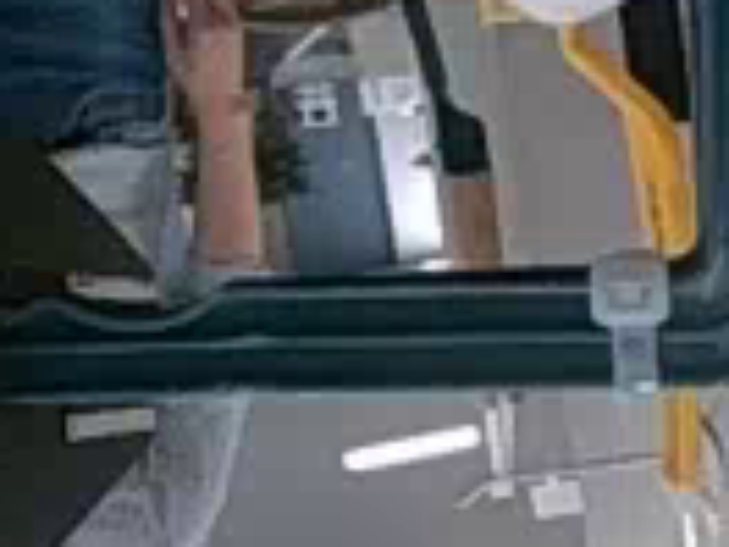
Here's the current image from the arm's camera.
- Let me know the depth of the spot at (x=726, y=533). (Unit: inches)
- 18.0 in, roughly.
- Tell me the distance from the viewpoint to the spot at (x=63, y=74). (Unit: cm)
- 134.0 cm, roughly.
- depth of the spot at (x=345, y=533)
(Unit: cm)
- Its depth is about 374.0 cm.
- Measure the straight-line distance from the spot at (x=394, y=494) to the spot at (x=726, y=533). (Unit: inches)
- I get 134.4 in.
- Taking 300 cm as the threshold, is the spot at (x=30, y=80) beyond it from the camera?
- nope
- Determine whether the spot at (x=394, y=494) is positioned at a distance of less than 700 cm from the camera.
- yep
